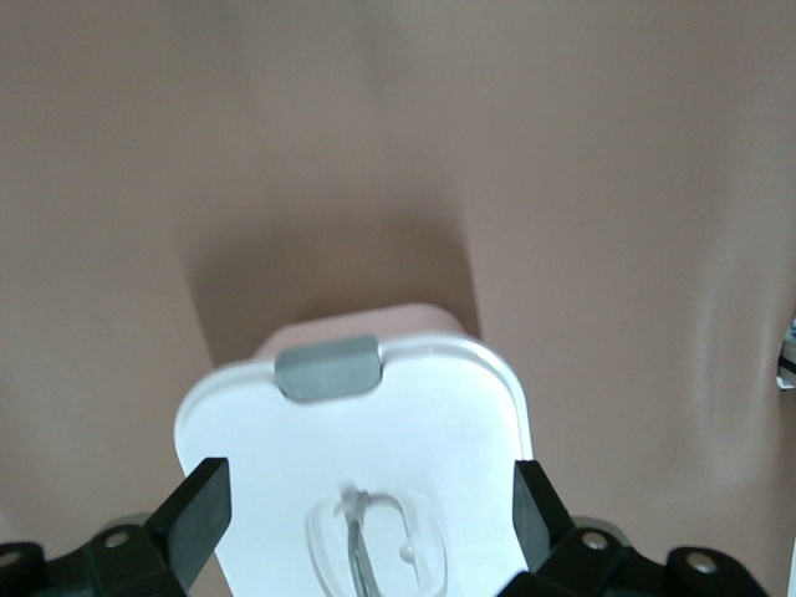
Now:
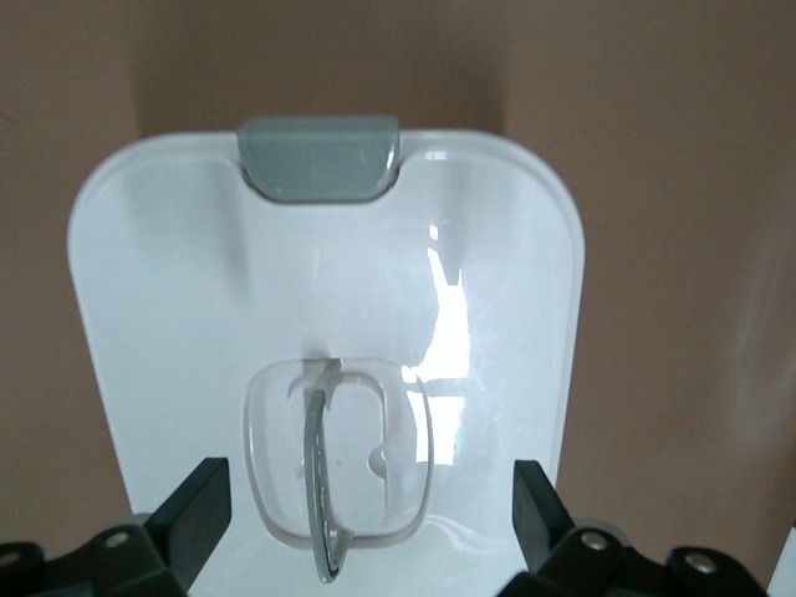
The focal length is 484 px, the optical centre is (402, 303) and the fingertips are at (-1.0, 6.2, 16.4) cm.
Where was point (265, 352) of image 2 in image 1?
[314, 493]
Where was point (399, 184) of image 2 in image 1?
[384, 378]
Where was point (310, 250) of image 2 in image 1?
[331, 428]
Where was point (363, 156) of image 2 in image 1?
[355, 365]
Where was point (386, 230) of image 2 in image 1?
[380, 407]
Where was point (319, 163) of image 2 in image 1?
[326, 374]
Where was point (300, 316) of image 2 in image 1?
[333, 468]
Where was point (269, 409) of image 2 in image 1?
[323, 529]
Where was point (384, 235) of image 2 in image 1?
[380, 410]
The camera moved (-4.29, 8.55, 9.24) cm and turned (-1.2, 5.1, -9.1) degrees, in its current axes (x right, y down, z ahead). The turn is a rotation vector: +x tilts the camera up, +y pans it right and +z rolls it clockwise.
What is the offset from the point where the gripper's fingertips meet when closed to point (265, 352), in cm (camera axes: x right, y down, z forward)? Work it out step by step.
In image 1: (314, 493)
Lens distortion: small
Corrected for the turn = (314, 493) rotated by (1.2, -5.1, 9.1) degrees = (241, 466)
Shift in y = 466 - 352 = 114 px
Pixels from centre = 466 - 303 = 163 px
Depth = (focal length * move down - pixels from centre * move ahead) / shift = (484 * 8.55 - 163 * 9.24) / 114 = (4138.2 - 1506.12) / 114 = 2632.08 / 114 = 23.1 cm
Right of the camera = (x - centre x) * depth / focal length = (265 - 402) * 23.1 / 484 = -6.5 cm
Down from the camera = (y - centre y) * depth / focal length = (352 - 303) * 23.1 / 484 = 2.3 cm
Offset = (right, down, depth) - fingertips = (-6.5, 2.3, 23.1) - (-1.0, 6.2, 16.4) = (-5.5, -3.9, 6.7) cm
Between the fingers? no
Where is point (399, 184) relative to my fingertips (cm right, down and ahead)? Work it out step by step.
In image 1: (384, 378)
Lens distortion: small
Corrected for the turn = (384, 378) rotated by (1.2, -5.1, 9.1) degrees = (330, 361)
Shift in y = 361 - 184 = 177 px
Pixels from centre = 361 - 303 = 58 px
Depth = (focal length * move down - pixels from centre * move ahead) / shift = (484 * 8.55 - 58 * 9.24) / 177 = (4138.2 - 535.92) / 177 = 3602.28 / 177 = 20.4 cm
Right of the camera = (x - centre x) * depth / focal length = (399 - 402) * 20.4 / 484 = -0.1 cm
Down from the camera = (y - centre y) * depth / focal length = (184 - 303) * 20.4 / 484 = -5.0 cm
Offset = (right, down, depth) - fingertips = (-0.1, -5.0, 20.4) - (-1.0, 6.2, 16.4) = (0.9, -11.2, 4.0) cm
Between the fingers? no
